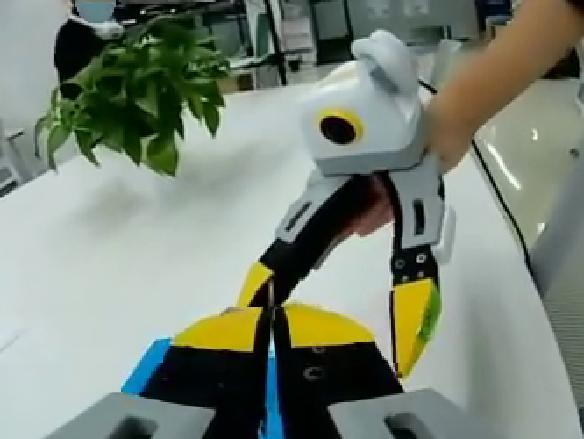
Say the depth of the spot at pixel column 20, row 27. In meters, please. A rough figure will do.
2.10 meters
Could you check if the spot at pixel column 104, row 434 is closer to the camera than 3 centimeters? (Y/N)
N
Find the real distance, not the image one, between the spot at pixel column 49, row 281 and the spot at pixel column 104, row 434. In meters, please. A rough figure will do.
0.53 meters
